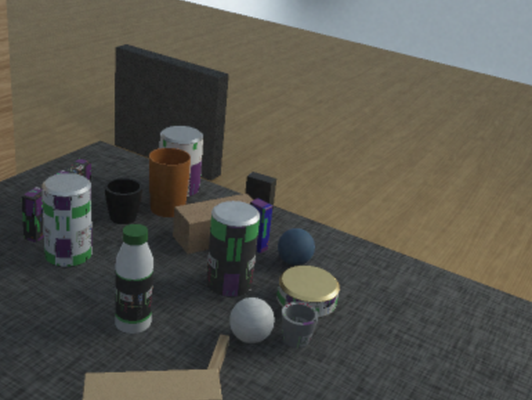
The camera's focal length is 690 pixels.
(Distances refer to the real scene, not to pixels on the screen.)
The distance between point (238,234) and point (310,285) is 12.6 cm.
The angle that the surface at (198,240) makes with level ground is 90°.
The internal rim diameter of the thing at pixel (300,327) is 3.9 cm.
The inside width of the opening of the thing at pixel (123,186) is 5.1 cm.
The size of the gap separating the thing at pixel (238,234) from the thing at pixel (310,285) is 3.8 cm.
